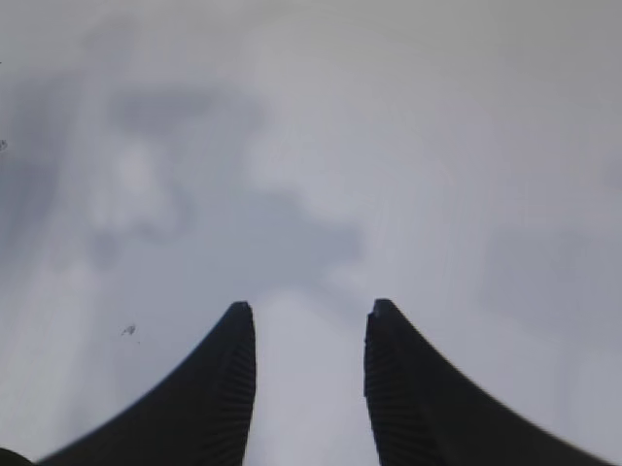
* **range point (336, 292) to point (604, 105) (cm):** 23.4
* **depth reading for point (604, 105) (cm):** 34.1
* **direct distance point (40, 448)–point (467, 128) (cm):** 32.7
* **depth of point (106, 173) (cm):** 30.2
